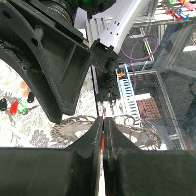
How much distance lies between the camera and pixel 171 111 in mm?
505

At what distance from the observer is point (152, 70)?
0.58m

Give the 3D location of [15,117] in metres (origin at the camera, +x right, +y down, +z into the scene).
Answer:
(-0.271, 0.062, 0.529)

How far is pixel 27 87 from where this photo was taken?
57.7 cm

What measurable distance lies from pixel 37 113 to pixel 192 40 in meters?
0.67

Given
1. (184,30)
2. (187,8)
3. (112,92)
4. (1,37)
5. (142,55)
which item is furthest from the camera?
(187,8)

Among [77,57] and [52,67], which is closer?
[52,67]

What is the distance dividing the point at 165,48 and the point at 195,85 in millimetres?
192

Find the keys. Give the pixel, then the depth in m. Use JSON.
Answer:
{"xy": [13, 108], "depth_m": 0.539}

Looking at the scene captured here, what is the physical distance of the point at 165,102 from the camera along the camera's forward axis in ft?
1.71

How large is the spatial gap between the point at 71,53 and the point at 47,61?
1.22 inches

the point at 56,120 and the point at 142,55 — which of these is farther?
the point at 142,55

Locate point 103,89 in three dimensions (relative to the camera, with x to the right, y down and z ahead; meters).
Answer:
(0.019, -0.029, 0.546)

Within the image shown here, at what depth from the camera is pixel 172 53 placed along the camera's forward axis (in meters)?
0.62

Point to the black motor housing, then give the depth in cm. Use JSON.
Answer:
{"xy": [59, 14], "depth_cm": 19.4}

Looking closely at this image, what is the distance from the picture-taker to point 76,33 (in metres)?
0.19

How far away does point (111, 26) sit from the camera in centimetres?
43.4

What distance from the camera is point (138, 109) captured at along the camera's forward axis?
0.51 m

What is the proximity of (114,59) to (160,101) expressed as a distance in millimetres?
216
